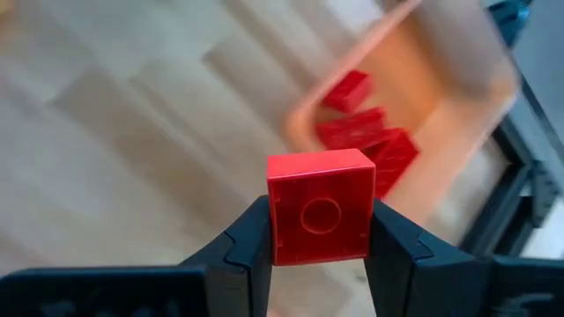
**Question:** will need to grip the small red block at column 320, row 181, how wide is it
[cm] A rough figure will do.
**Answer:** 3 cm.

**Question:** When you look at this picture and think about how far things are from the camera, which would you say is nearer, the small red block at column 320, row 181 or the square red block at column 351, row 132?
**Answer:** The small red block.

